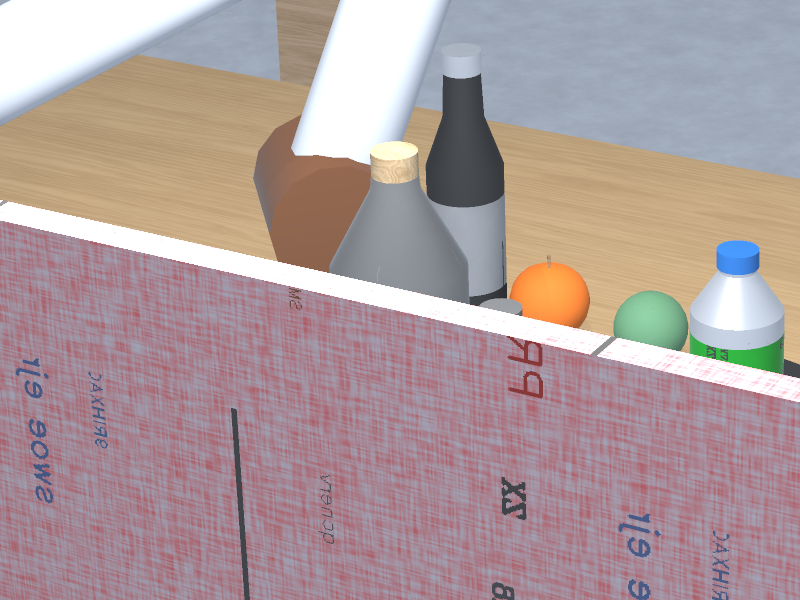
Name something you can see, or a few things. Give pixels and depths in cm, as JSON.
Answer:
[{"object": "bottle", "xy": [469, 174], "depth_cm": 221.0}]

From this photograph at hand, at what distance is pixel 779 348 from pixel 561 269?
25.0cm

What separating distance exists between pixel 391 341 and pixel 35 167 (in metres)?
1.34

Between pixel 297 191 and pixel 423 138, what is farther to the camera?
pixel 423 138

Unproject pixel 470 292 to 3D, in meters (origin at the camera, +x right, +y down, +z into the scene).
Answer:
(0.054, -0.006, 2.251)

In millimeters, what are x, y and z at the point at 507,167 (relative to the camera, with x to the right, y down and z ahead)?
(95, -117, 2581)

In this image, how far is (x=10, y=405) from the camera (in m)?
1.48

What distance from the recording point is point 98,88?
2792 mm

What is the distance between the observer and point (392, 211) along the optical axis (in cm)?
181.4

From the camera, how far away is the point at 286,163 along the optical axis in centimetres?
207.3

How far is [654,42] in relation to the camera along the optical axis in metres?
4.87

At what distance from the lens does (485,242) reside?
223.7cm

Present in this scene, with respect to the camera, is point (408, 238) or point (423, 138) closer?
point (408, 238)

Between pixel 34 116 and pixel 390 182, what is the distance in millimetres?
987

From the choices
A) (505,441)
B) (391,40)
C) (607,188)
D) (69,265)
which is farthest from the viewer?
(607,188)

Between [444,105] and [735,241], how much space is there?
0.908 ft

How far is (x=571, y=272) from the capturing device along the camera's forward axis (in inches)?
88.73

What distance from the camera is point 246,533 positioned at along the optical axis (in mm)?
1424
